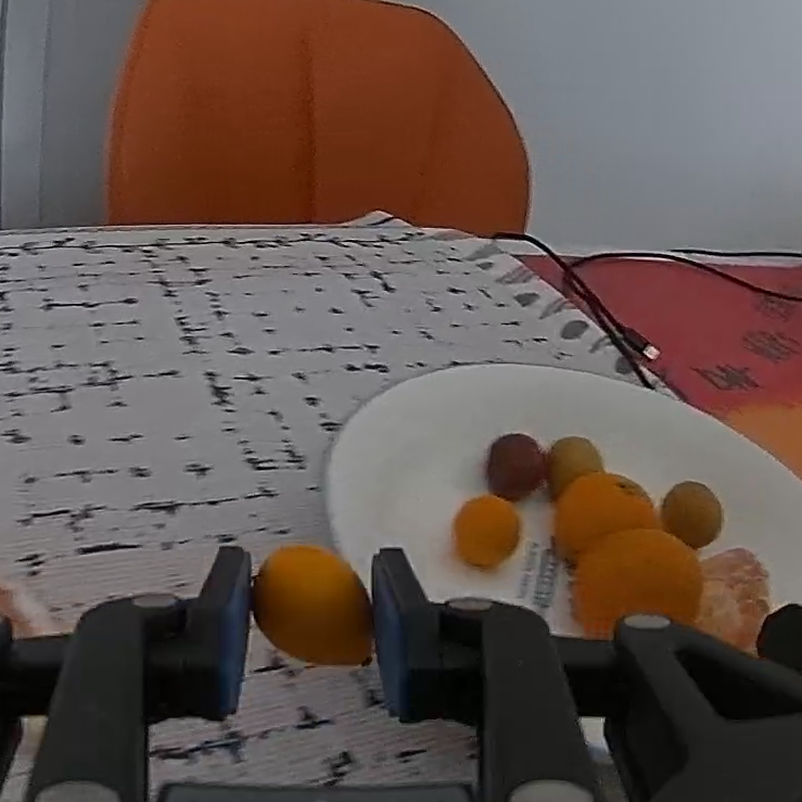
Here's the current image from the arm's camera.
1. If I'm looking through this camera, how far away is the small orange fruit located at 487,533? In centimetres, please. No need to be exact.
27 centimetres
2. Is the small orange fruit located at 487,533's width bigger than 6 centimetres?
nope
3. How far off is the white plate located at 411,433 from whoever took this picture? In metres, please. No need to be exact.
0.30 metres
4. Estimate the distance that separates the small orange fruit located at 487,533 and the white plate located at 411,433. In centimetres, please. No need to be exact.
5 centimetres
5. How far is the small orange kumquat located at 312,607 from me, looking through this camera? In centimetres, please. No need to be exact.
13 centimetres
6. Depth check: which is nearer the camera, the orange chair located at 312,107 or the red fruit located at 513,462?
the red fruit
